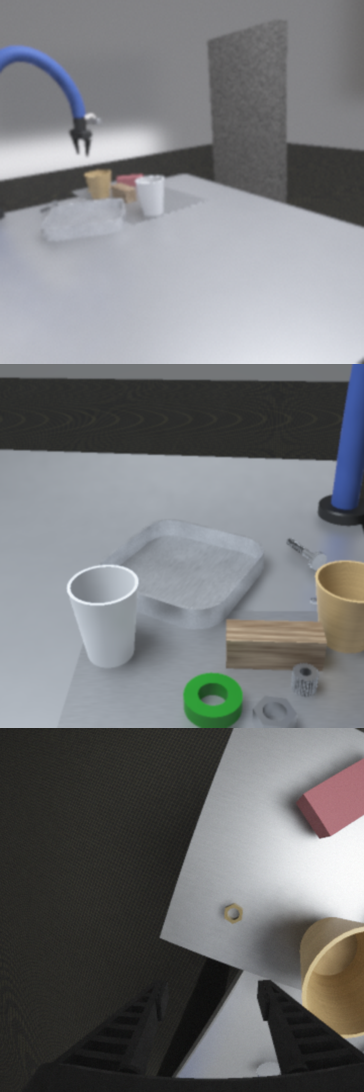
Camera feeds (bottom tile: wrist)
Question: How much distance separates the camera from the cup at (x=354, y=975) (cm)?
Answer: About 20.8cm.

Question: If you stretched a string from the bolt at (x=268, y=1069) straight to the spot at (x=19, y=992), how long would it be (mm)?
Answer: About 1521mm.

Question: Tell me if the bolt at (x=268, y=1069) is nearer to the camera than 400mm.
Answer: Yes.

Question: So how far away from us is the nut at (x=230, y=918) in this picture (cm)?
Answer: About 24.2cm.

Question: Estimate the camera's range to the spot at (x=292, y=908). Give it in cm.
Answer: About 23.1cm.

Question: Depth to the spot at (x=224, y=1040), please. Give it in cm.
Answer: About 27.8cm.

